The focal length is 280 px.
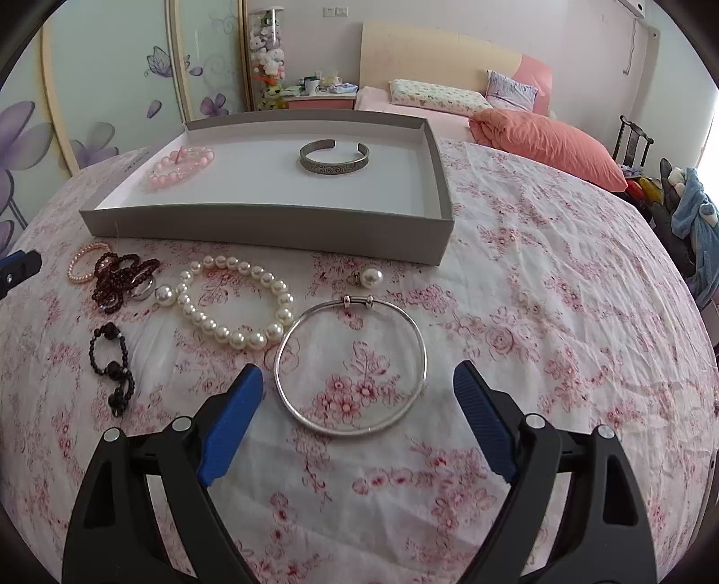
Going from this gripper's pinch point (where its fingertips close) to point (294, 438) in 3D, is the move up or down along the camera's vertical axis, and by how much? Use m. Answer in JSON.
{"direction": "down", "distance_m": 0.025}

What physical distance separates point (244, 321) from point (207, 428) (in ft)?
0.249

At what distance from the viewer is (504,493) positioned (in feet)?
0.281

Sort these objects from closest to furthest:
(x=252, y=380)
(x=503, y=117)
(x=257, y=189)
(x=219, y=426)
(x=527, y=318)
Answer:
(x=219, y=426) → (x=252, y=380) → (x=527, y=318) → (x=257, y=189) → (x=503, y=117)

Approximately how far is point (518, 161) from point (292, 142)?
0.293 m

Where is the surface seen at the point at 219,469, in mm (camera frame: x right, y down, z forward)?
(-41, 53, 62)

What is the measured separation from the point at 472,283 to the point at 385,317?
61 millimetres

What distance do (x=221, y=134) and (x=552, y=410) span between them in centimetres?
43.1

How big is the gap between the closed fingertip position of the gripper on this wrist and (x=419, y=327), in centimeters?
3.7

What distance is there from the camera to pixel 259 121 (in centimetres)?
28.5

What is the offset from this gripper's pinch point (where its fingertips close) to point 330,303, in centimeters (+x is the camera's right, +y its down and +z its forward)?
(-1.6, -3.0, 1.5)

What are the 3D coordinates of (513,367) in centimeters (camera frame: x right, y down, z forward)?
(8.1, 4.0, 12.5)

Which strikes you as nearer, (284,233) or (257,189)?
(284,233)

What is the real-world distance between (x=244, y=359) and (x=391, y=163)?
0.718 feet

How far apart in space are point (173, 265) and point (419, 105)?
5.535ft

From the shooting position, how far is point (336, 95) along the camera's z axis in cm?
147.5

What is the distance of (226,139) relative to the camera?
0.289 metres

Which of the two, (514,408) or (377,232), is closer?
(514,408)

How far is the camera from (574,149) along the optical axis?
0.759m

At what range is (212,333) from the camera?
0.418 ft

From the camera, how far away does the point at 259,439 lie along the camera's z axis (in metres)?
0.102

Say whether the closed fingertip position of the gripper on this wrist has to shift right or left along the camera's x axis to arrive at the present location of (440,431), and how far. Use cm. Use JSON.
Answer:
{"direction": "right", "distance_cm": 3.4}

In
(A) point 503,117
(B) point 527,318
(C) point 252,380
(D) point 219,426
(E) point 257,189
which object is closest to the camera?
(D) point 219,426

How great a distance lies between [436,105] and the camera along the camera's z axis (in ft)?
4.391

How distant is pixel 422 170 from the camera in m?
0.238

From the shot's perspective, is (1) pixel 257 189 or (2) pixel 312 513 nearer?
(2) pixel 312 513

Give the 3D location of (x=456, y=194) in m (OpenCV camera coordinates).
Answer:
(0.086, -0.085, 0.223)
